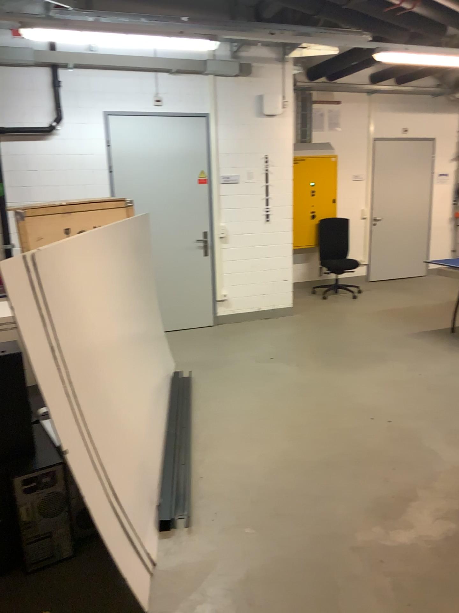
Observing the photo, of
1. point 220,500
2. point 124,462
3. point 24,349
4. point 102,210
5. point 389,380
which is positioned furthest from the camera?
point 389,380

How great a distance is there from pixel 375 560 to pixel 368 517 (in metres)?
0.28

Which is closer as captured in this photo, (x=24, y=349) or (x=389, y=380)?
(x=24, y=349)

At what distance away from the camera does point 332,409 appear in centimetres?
357

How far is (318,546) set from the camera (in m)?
2.21

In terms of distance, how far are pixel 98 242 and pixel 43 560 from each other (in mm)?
1535

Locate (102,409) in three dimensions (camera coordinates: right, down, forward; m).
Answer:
(-0.57, 0.50, 2.29)

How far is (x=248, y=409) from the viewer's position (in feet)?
11.9

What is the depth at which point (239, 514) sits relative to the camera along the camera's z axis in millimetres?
2449

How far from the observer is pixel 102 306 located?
2.68 meters

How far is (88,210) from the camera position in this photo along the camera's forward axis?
12.2 feet

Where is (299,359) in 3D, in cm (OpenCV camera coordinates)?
(64, 54, 465)

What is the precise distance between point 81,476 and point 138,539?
44 cm

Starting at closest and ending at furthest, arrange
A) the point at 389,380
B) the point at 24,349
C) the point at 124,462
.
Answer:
1. the point at 24,349
2. the point at 124,462
3. the point at 389,380

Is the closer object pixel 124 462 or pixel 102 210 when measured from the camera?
pixel 124 462

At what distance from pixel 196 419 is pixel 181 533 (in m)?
1.20

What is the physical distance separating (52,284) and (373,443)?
2129 mm

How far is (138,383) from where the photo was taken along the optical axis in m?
3.09

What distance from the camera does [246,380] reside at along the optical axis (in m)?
4.18

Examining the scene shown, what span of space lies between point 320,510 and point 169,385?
5.98 ft

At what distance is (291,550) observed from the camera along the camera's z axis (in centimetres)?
219

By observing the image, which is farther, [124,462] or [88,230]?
[88,230]

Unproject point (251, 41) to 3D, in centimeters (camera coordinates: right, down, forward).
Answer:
(19, -223, 438)
